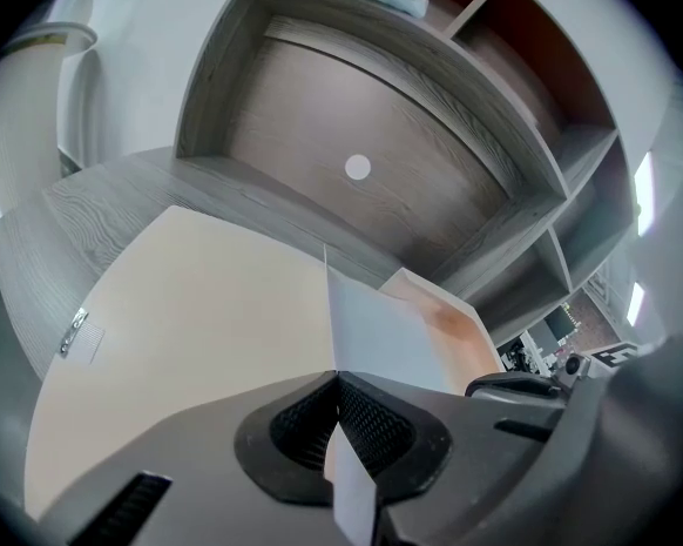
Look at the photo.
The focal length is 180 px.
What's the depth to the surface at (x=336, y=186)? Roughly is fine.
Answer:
Around 0.36 metres.
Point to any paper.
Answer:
(x=377, y=339)
